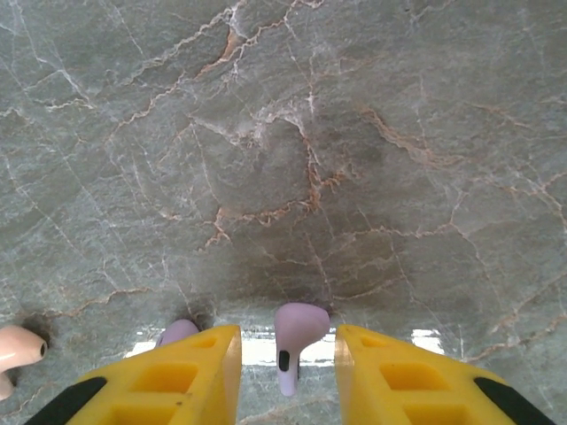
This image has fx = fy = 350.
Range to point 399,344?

About 77 mm.

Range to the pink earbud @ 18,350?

About 113 mm.

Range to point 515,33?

About 88 mm.

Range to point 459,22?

About 90 mm.

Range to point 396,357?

About 72 mm.

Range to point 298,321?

About 98 mm.

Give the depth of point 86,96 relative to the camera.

About 105 mm.

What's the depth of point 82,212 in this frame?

About 112 mm.

